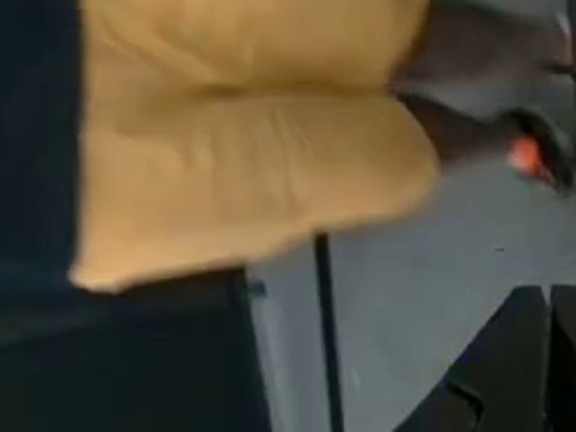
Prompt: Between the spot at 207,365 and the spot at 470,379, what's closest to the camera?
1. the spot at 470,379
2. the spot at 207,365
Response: 1. the spot at 470,379

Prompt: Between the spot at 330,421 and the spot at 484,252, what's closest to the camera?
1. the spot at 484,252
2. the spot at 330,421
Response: 1. the spot at 484,252

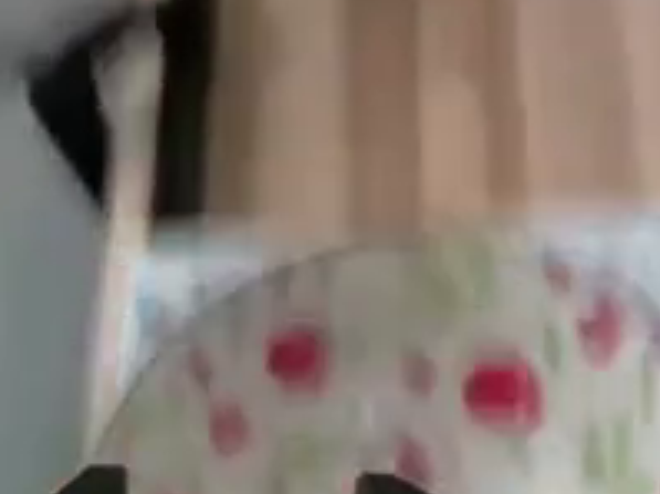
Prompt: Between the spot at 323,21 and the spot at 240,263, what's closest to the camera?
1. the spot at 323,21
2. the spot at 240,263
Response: 2. the spot at 240,263

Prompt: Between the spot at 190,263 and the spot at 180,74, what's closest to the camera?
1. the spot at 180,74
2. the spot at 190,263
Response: 2. the spot at 190,263

